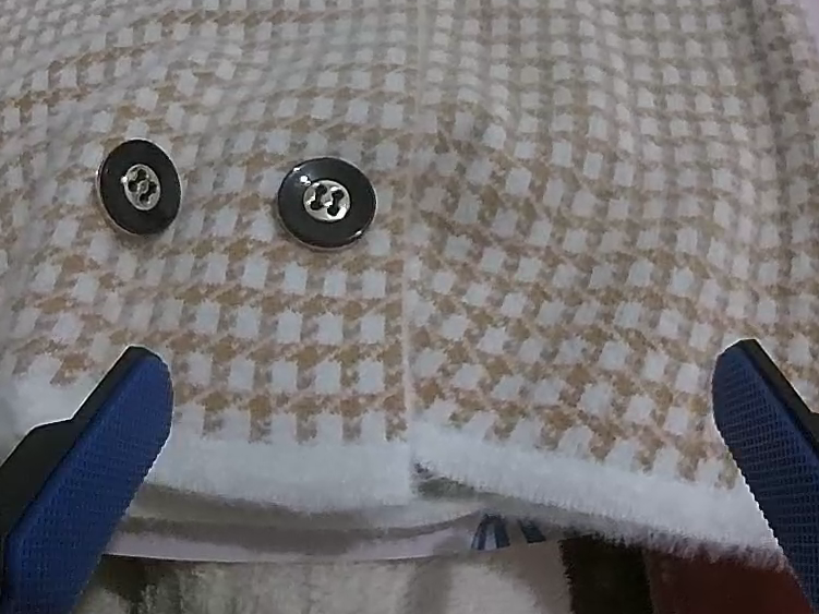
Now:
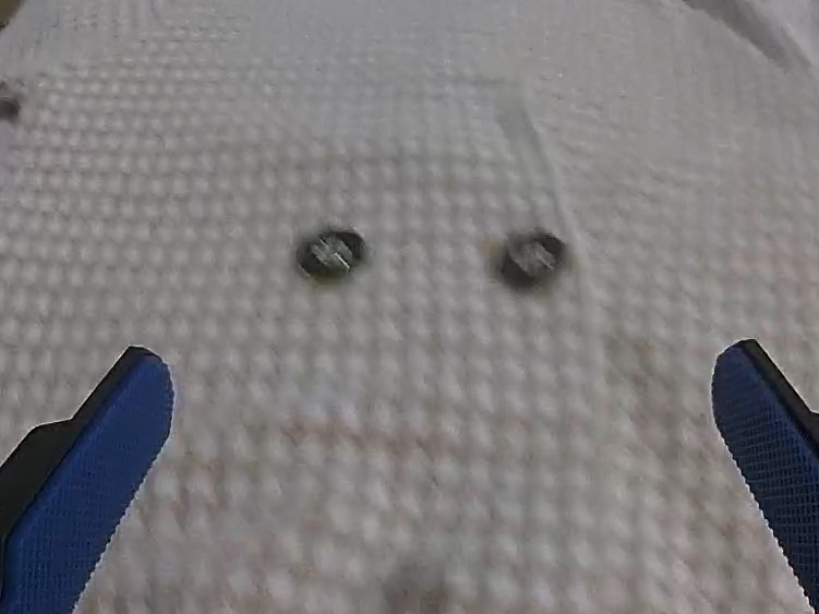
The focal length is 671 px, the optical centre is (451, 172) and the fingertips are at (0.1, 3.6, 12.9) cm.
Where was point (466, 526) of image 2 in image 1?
[303, 56]
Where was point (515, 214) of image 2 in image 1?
out of view
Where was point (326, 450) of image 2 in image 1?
[193, 29]
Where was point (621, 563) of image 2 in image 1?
[440, 78]
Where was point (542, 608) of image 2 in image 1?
[362, 89]
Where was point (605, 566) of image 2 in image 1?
[424, 75]
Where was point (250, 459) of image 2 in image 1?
[133, 46]
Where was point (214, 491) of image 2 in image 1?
[104, 74]
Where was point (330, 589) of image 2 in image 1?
[191, 106]
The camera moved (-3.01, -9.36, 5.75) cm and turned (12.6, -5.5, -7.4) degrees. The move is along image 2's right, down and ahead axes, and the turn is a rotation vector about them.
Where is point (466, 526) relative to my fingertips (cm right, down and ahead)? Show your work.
Match in image 1: (303, 56)
Lens distortion: too large to triangulate
Depth by eye ≈ 16.8 cm
Right of the camera ≈ 0.4 cm
Down from the camera ≈ 9.8 cm
From the fingertips = (right, down, depth) − fingertips = (0.4, 9.8, 16.8) − (0.1, 3.6, 12.9) = (0.3, 6.2, 3.9) cm
Is that point where the fingertips would close? no
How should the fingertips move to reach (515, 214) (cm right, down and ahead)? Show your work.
Match in image 1: out of view, so can't triangulate
Depth by eye ≈ 26.8 cm
Right of the camera = (x − centre x) × depth ÷ focal length = (515 − 451) × 26.8 ÷ 671 = 2.6 cm
Down from the camera = (y − centre y) × depth ÷ focal length = (214 − 172) × 26.8 ÷ 671 = 1.7 cm
From the fingertips = (right, down, depth) − fingertips = (2.6, 1.7, 26.8) − (0.1, 3.6, 12.9) = (2.5, -1.9, 13.9) cm
Is that point where the fingertips would close? no
